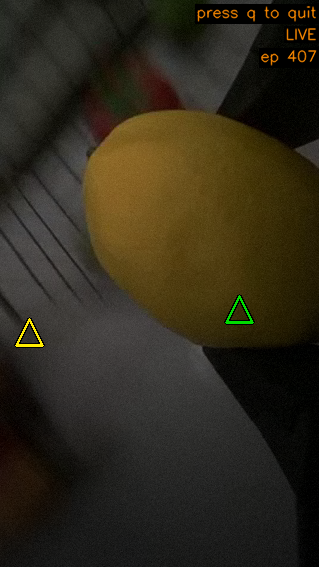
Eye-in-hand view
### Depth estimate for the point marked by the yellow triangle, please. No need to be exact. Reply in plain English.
I'd say 35 centimetres.

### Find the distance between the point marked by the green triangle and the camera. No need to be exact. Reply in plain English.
About 8 centimetres.

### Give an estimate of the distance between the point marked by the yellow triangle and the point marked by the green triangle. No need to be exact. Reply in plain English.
Roughly 30 centimetres in a straight line.

